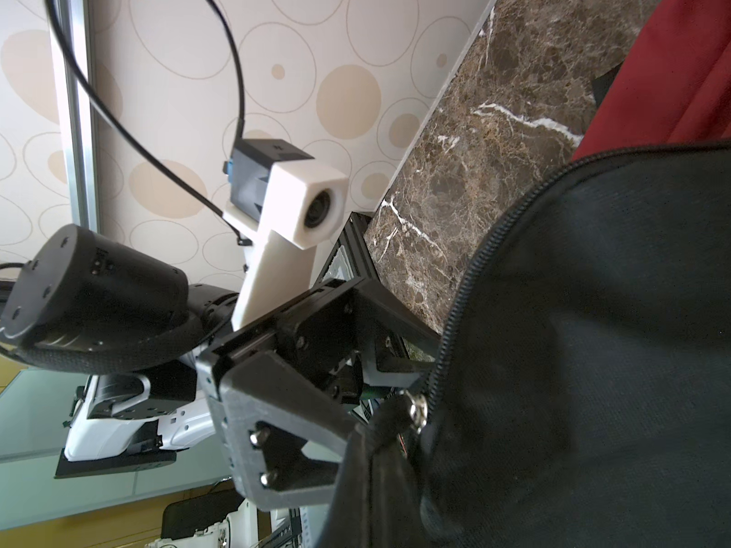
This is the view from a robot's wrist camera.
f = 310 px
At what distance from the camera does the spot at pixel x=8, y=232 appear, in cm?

around 47.0 centimetres

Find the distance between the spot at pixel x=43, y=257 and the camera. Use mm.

around 162 millimetres

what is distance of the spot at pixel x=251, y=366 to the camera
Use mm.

around 127 millimetres

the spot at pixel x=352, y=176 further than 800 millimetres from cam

no

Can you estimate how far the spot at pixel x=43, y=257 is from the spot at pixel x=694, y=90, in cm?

around 38.6 centimetres

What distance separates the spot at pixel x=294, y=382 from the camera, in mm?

around 125 millimetres

